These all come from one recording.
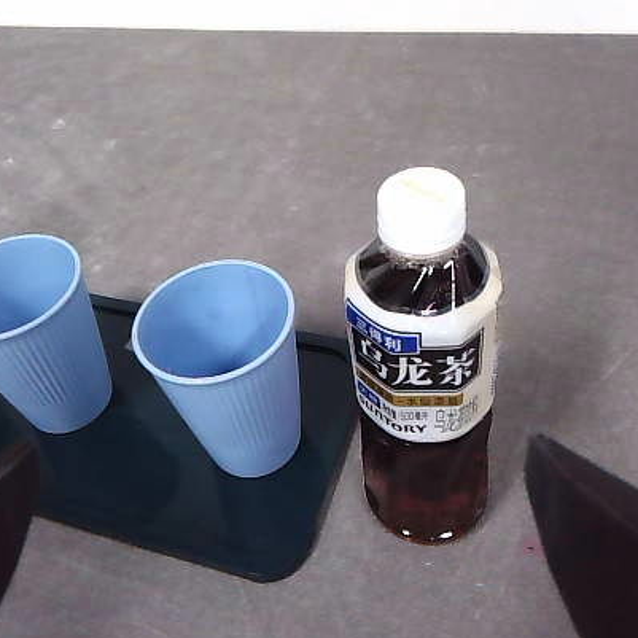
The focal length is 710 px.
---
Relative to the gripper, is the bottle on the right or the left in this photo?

Right

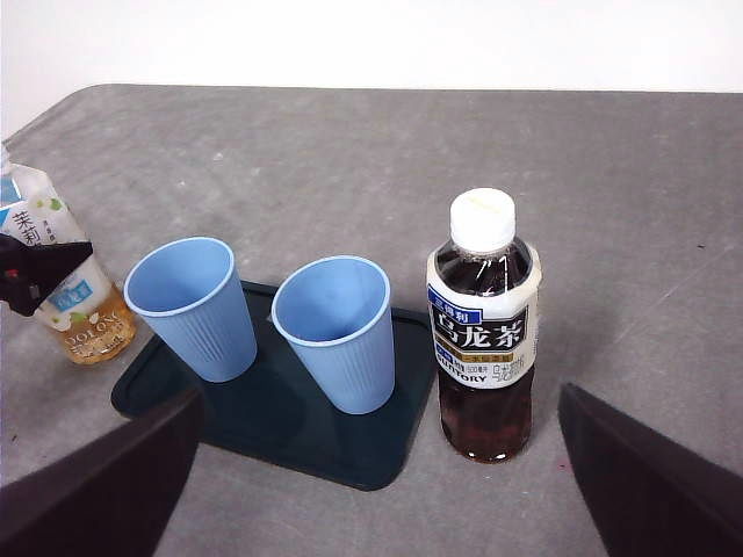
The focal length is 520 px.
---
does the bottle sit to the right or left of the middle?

Right

